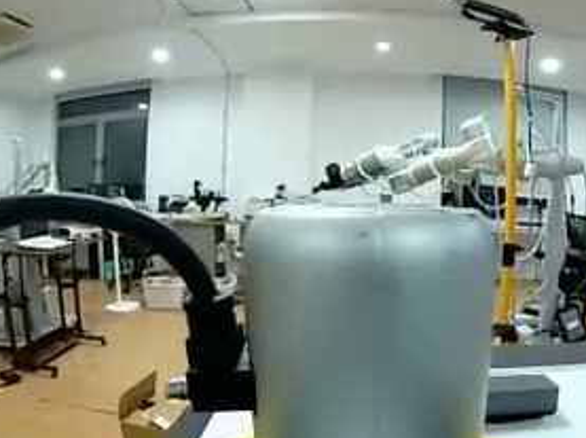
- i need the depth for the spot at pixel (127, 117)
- approx. 562 centimetres
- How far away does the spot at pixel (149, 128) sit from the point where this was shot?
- approx. 554 centimetres
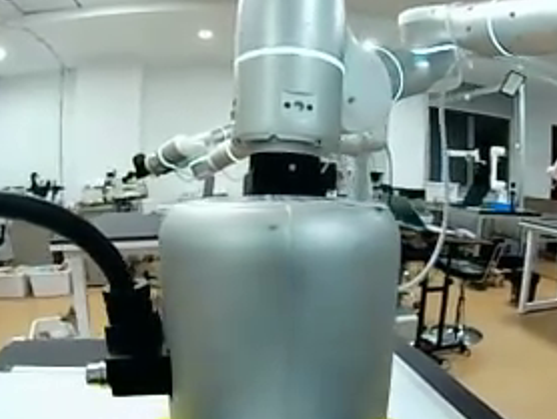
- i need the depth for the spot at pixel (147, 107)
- approx. 491 centimetres
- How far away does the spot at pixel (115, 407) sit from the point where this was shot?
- approx. 42 centimetres
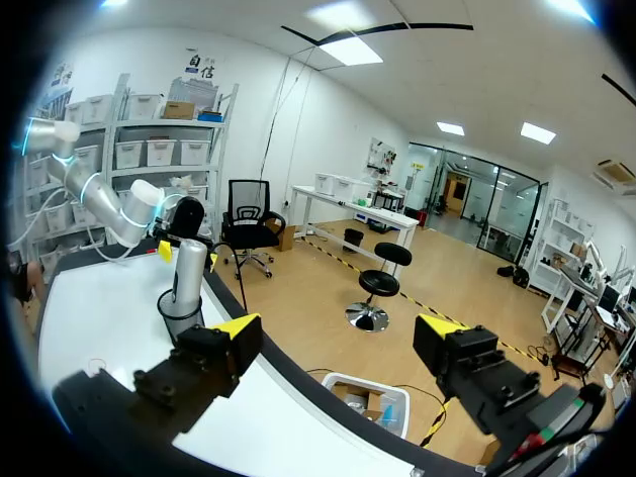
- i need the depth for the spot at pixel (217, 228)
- approx. 213 centimetres
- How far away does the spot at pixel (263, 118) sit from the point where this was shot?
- approx. 236 centimetres
